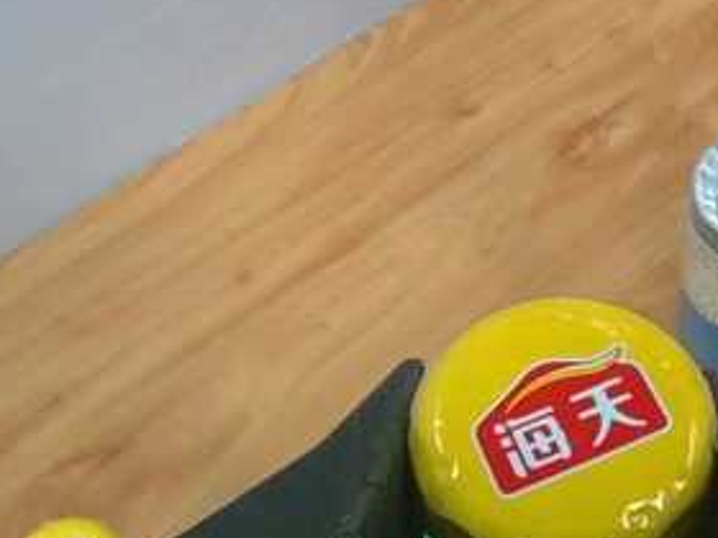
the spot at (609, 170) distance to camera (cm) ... 58
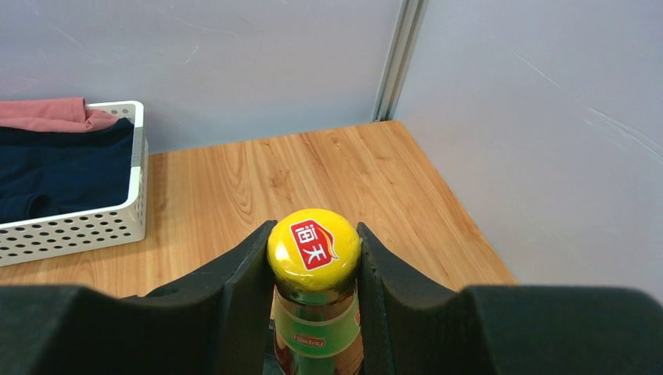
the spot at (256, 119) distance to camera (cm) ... 63
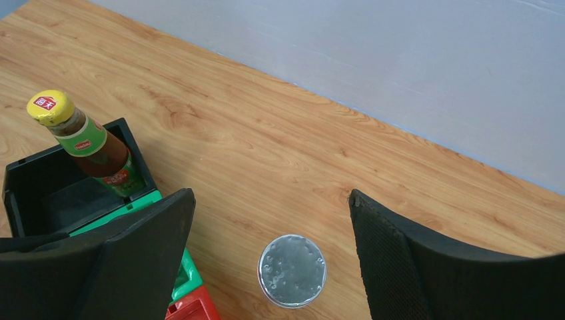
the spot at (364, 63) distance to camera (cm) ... 42
